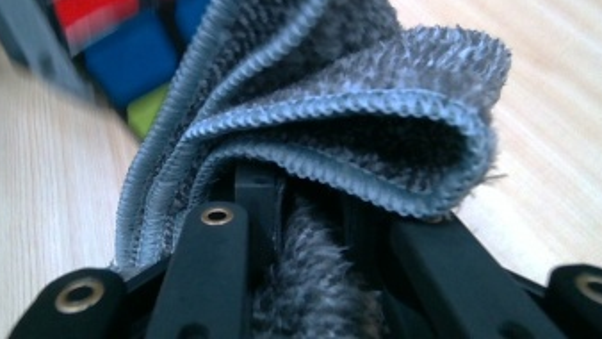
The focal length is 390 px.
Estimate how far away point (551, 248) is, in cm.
17.8
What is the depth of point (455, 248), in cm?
6.2
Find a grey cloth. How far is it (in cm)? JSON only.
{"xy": [337, 95], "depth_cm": 6.8}
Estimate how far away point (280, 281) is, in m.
0.076
